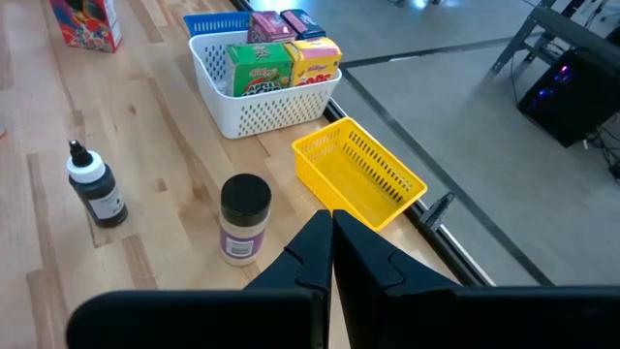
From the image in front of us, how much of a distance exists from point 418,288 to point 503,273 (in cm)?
166.6

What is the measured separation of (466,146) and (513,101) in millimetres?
835

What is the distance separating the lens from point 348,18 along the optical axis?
2687 millimetres

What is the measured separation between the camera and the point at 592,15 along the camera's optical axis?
8.702 ft

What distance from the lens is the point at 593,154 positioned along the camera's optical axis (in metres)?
2.159

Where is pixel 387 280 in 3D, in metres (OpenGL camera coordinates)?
(0.016, -0.021, -0.061)

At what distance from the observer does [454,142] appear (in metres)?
1.939

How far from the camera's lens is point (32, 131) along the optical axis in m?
0.397

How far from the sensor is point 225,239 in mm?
318

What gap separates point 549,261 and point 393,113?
1.126 metres

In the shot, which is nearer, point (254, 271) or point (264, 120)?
point (254, 271)

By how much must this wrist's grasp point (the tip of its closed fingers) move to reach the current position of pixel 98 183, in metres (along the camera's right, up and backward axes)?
(-0.201, 0.010, -0.178)

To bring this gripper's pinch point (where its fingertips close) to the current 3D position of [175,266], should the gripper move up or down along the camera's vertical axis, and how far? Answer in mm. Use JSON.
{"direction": "down", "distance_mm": 79}

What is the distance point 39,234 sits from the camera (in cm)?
32.4

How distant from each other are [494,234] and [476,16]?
2785 millimetres

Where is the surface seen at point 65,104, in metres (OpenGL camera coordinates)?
(-0.336, 0.097, -0.435)

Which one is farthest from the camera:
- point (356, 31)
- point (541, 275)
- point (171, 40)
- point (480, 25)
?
point (480, 25)

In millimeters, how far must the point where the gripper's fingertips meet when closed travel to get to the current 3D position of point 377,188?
354

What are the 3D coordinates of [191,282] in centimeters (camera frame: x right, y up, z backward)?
(-12.1, -11.3, -32.8)

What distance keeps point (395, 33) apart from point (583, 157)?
5.464 ft

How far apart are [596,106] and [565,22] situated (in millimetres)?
602

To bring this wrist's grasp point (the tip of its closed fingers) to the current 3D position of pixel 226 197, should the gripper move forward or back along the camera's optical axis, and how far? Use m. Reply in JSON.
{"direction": "forward", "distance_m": 0.165}

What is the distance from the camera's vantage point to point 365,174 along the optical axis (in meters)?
0.460

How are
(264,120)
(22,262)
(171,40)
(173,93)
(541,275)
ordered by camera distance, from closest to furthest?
(22,262), (264,120), (173,93), (171,40), (541,275)

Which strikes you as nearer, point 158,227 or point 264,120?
point 158,227

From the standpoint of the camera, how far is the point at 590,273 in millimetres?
1527

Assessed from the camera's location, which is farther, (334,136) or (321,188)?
(334,136)
